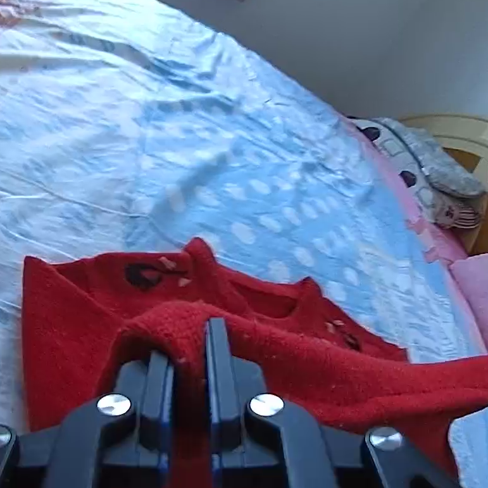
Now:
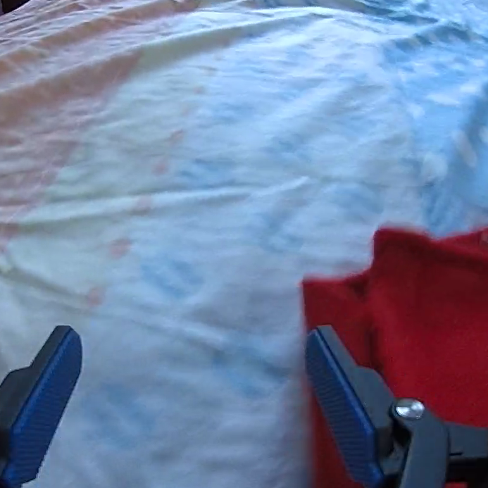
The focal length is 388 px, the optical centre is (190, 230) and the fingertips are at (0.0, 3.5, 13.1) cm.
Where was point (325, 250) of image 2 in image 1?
[45, 244]
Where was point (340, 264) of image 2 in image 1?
[54, 255]
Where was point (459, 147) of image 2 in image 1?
[170, 196]
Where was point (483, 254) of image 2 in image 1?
[154, 269]
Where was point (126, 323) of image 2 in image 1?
out of view
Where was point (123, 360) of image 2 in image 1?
out of view
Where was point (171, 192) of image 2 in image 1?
out of view
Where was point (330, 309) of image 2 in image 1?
[38, 278]
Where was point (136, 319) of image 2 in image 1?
out of view
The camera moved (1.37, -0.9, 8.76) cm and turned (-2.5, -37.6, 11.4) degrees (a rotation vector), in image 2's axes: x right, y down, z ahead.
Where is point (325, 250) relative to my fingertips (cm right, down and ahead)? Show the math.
In image 1: (45, 244)
Lens distortion: too large to triangulate
Depth ≈ 18.1 cm
Right of the camera ≈ 6.6 cm
Down from the camera ≈ 1.0 cm
Offset = (right, down, depth) − fingertips = (6.6, 1.0, 18.1) − (0.0, 3.5, 13.1) = (6.6, -2.5, 5.0) cm
Between the fingers? no
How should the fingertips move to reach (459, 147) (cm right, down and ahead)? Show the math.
In image 1: (170, 196)
Lens distortion: too large to triangulate
Depth ≈ 22.3 cm
Right of the camera ≈ 19.2 cm
Down from the camera ≈ -5.9 cm
Offset = (right, down, depth) − fingertips = (19.2, -5.9, 22.3) − (0.0, 3.5, 13.1) = (19.2, -9.4, 9.2) cm
Between the fingers? no
